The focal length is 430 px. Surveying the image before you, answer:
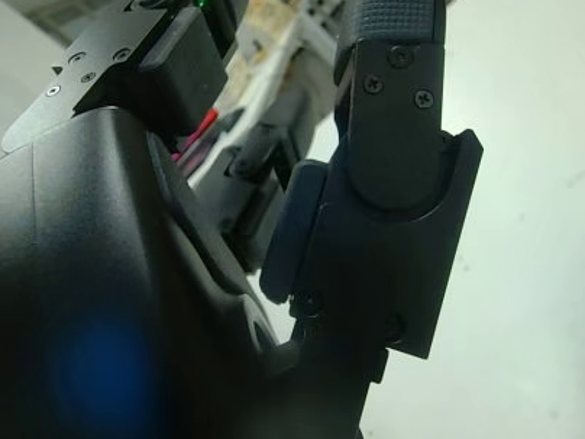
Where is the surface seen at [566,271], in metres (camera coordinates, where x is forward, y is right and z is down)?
(0.196, 0.123, 0.023)

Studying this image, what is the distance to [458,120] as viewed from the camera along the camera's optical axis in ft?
1.146

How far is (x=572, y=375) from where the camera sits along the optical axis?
0.168 meters

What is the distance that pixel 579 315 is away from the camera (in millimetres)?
180

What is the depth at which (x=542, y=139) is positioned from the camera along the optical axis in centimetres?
25.8

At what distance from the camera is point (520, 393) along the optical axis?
18.0 cm

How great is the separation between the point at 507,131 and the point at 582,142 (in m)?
0.062

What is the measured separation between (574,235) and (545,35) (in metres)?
0.191

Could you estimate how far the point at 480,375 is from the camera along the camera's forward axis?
199mm

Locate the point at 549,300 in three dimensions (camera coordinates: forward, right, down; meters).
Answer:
(0.194, 0.115, 0.036)

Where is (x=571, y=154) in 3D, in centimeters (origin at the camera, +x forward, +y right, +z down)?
(23.4, 14.9, -3.5)

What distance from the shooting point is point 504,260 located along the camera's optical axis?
228mm

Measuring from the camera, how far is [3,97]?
234.2 centimetres

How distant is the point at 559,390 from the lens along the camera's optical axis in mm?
169

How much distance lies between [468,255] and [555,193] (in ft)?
0.178
